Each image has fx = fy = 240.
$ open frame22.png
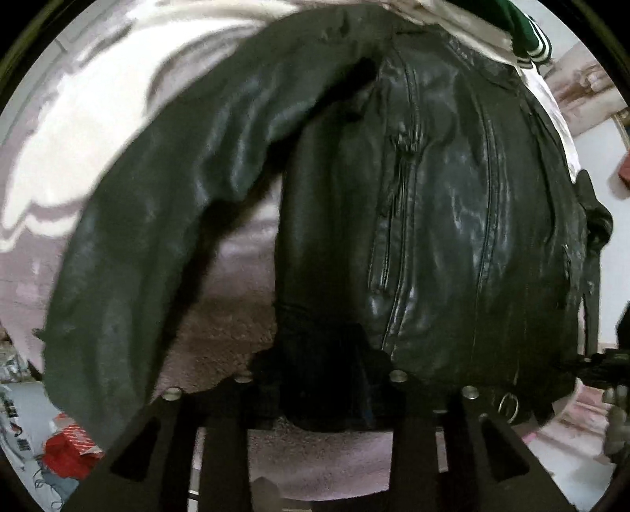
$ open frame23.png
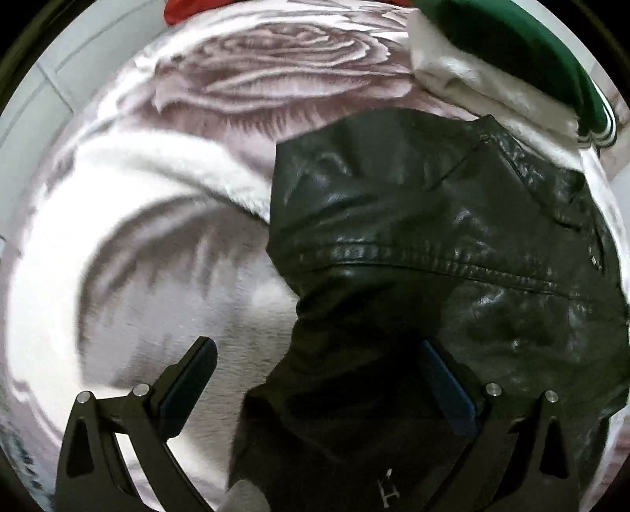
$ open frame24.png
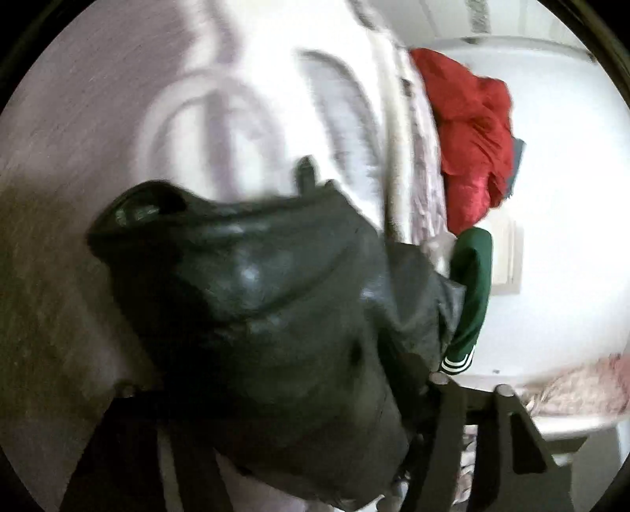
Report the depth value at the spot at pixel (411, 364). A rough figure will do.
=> Approximately 8 centimeters
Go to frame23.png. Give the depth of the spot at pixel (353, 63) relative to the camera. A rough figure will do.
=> Approximately 22 centimeters
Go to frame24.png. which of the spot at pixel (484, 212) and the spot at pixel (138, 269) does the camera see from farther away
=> The spot at pixel (484, 212)
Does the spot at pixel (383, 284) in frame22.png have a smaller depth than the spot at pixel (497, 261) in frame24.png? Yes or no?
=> Yes
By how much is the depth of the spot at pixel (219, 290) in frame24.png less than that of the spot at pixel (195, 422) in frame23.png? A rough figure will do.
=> 5 centimeters
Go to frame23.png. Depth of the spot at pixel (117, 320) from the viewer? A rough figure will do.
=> Approximately 13 centimeters
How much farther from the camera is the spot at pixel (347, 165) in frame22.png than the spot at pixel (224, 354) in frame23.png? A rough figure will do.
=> 3 centimeters
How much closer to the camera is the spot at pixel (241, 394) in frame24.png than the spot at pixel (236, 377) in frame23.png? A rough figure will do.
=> 6 centimeters
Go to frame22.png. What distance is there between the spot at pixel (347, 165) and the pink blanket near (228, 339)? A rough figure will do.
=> Approximately 14 centimeters
